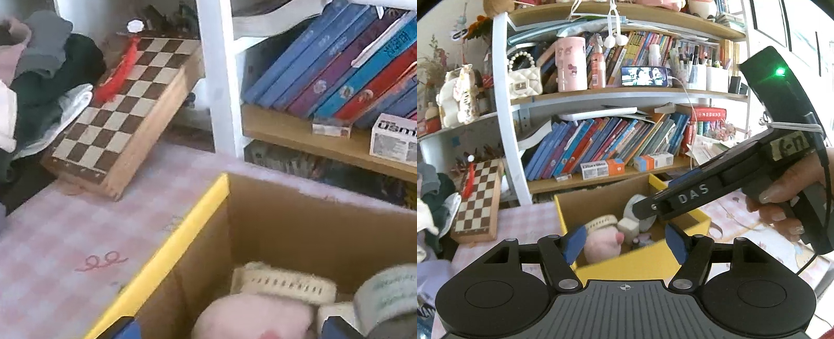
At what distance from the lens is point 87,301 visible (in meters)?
0.43

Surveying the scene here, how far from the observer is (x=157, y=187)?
59.1 centimetres

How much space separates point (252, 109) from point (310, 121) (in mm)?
96

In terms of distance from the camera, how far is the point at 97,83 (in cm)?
68.2

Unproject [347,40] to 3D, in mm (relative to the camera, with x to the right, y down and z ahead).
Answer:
(181, -176, 537)

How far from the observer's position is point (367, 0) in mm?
382

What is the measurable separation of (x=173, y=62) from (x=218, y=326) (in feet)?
1.42

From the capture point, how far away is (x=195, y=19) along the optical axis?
74.5 cm

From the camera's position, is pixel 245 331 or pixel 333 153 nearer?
pixel 245 331

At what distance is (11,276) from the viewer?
0.48m

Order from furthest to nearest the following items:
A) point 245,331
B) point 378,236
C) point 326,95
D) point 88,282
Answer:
point 326,95, point 88,282, point 378,236, point 245,331

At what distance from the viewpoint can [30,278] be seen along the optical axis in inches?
18.48

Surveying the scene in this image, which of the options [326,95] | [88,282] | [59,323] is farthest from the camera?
[326,95]

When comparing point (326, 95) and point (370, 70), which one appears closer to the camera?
point (370, 70)

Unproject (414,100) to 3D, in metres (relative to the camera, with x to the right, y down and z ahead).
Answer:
(0.268, -0.097, 0.518)

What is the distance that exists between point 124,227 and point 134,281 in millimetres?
246

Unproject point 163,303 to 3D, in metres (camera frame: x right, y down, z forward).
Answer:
(-0.036, 0.104, 0.325)

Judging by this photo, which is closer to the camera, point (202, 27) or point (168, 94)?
point (202, 27)

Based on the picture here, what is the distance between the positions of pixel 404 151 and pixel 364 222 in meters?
0.21

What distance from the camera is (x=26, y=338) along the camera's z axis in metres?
0.40

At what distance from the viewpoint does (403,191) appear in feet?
2.01

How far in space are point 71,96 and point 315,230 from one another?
0.47m

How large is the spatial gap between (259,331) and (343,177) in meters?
0.39
